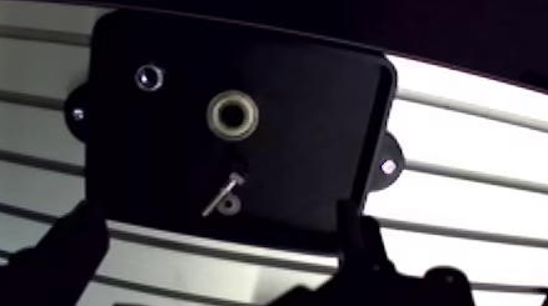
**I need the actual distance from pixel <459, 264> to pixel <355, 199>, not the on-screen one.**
~11.7 centimetres

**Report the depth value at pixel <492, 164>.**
~33.3 centimetres

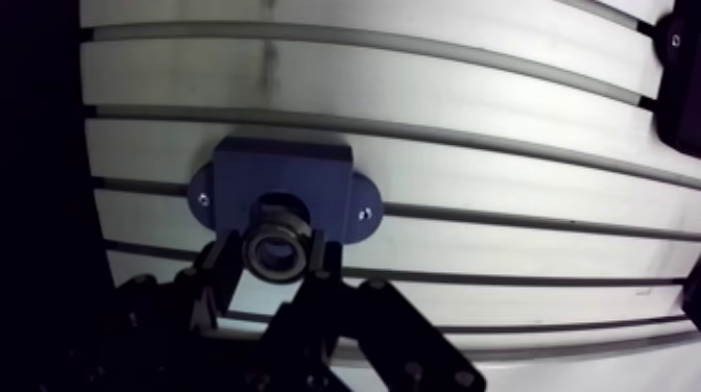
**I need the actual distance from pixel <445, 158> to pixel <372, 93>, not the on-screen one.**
~5.9 centimetres

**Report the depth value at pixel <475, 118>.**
~22.1 centimetres

